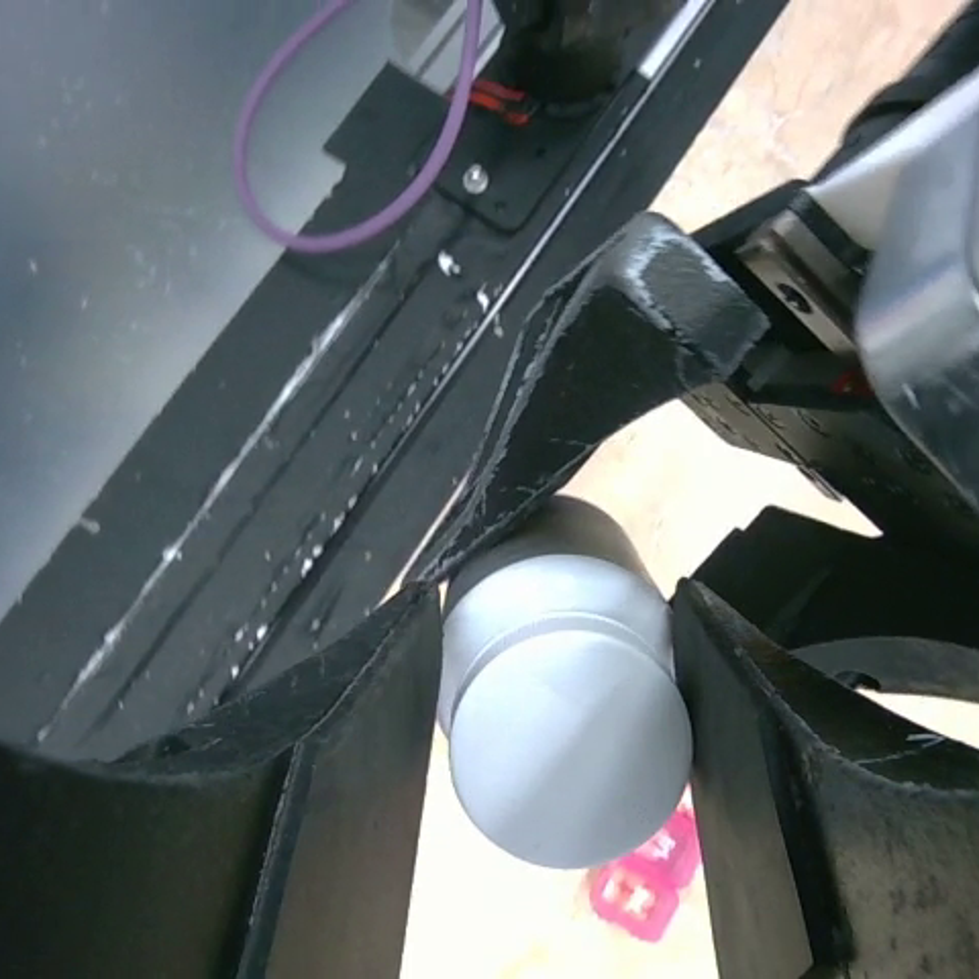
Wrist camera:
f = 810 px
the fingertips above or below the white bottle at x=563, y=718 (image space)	above
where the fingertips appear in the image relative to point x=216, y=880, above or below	above
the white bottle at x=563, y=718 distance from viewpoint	5.0 in
